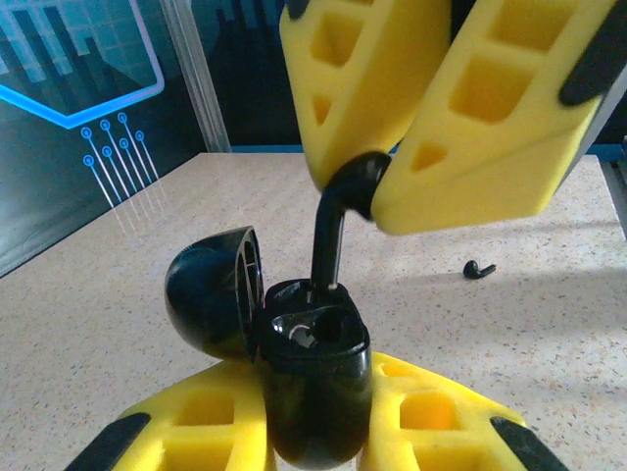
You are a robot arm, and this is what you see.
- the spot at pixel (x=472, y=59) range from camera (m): 0.064
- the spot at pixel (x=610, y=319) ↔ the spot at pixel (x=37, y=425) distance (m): 0.454
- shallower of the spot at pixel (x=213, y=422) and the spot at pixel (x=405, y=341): spot at pixel (x=213, y=422)
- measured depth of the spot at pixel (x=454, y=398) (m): 0.065
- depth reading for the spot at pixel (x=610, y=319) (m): 0.289
